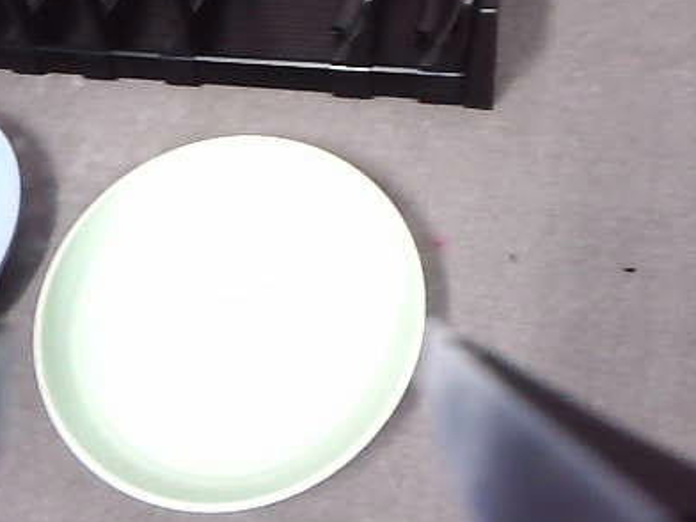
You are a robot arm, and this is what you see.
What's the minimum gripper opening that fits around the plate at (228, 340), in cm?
About 20cm, judging by the image.
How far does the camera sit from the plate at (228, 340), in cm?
The camera is 41cm from the plate at (228, 340).
